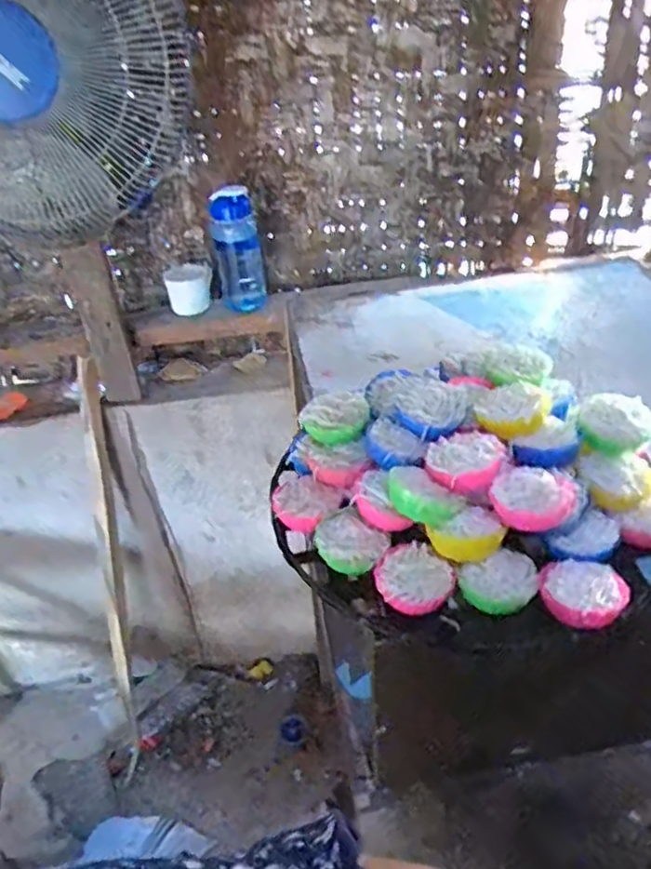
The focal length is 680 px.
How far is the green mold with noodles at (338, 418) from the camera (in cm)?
61.2
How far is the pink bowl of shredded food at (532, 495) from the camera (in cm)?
52.1
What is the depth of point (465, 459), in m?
0.525
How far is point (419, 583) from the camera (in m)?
0.515
